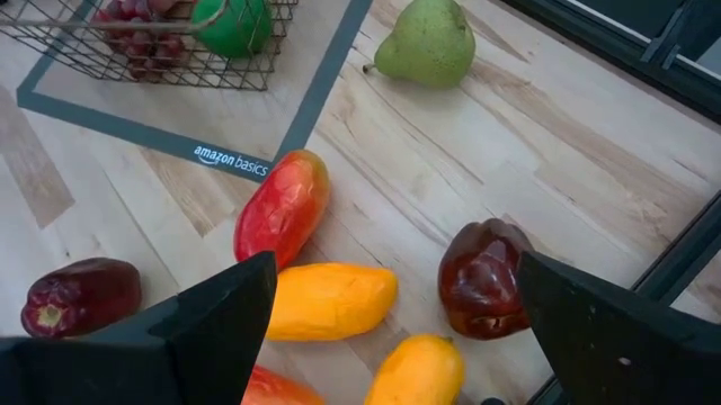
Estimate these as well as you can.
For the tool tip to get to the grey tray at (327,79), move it five centimetres to the left, four centimetres up and thirty-three centimetres forward.
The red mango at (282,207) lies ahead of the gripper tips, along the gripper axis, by eighteen centimetres.
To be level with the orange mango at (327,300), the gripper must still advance thirteen centimetres.
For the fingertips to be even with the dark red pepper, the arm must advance eleven centimetres.
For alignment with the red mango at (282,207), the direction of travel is left.
